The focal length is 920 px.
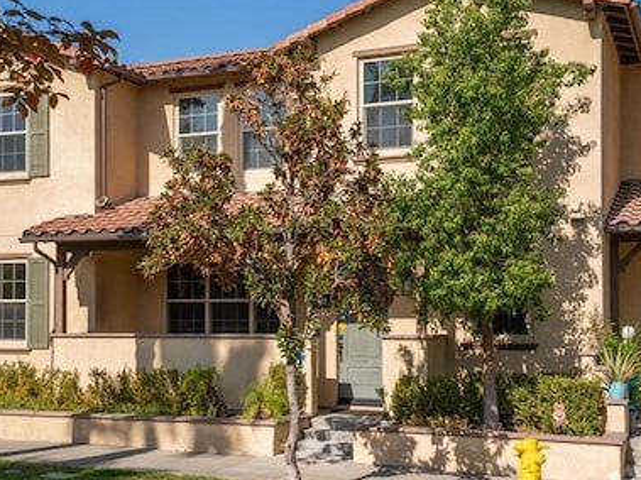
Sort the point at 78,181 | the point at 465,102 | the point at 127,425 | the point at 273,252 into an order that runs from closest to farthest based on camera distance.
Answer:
the point at 273,252 → the point at 465,102 → the point at 127,425 → the point at 78,181

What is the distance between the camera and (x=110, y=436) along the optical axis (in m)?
14.3

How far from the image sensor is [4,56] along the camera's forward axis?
17.6 feet

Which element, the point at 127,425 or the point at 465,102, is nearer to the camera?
the point at 465,102

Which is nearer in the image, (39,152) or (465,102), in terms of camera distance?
(465,102)

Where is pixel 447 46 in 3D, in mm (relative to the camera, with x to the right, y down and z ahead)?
(1718, -2627, 12452)

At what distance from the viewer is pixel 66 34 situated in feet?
17.3

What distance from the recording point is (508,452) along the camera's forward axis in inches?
475

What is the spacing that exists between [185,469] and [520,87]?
22.4 ft

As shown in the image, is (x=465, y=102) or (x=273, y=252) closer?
(x=273, y=252)

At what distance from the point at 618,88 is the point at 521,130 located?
4.40m

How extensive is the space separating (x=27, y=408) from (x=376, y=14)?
8794 millimetres

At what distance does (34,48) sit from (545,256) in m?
10.3

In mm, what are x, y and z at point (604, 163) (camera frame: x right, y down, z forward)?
(4336, -1177, 14119)

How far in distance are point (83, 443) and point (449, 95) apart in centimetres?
781

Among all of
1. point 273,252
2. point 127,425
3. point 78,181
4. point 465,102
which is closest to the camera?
point 273,252

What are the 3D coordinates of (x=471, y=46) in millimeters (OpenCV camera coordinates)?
(2005, -2584, 12258)

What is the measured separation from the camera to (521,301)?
11.8m

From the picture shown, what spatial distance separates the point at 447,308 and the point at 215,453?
422 cm

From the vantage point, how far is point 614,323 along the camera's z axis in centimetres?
1479

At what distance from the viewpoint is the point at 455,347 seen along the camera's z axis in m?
14.6

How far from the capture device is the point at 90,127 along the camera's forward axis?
55.6 feet

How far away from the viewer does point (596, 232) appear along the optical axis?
13859 mm
